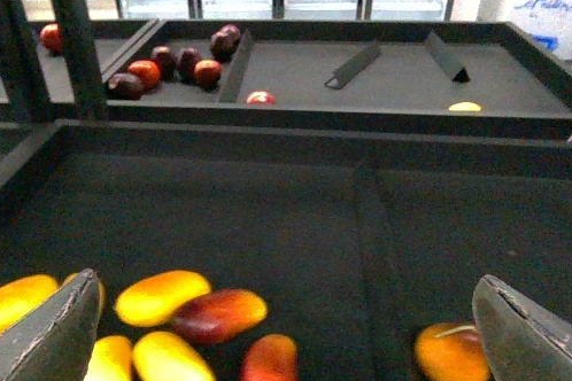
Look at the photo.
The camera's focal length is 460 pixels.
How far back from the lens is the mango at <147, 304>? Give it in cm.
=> Around 56.4 centimetres.
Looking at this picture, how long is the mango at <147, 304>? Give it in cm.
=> 11.3 centimetres end to end.
